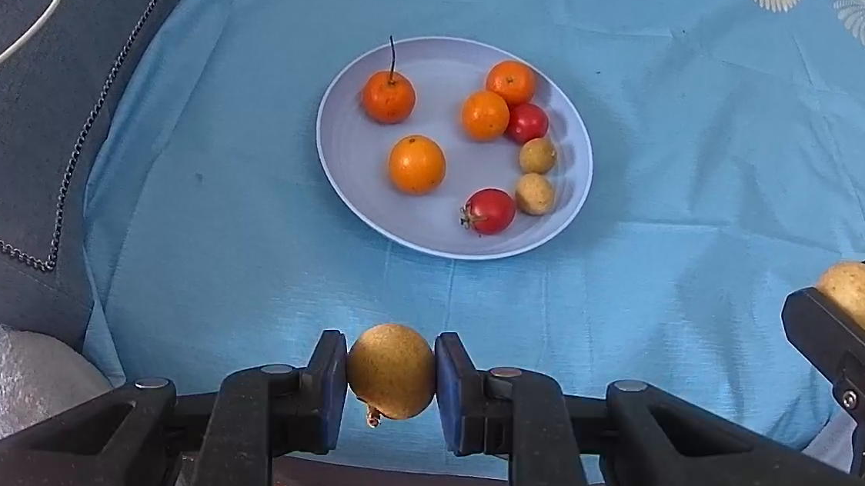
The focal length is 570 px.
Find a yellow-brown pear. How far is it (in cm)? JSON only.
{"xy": [391, 371], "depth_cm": 12.7}
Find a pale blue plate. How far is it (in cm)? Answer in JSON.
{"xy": [349, 171], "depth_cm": 37.5}
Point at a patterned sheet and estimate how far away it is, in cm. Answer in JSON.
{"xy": [718, 171], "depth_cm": 41.6}
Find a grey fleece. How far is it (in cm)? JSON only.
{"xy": [2, 386], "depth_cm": 22.1}
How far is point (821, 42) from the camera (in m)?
0.53
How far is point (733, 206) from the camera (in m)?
0.40
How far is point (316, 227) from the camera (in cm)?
36.0
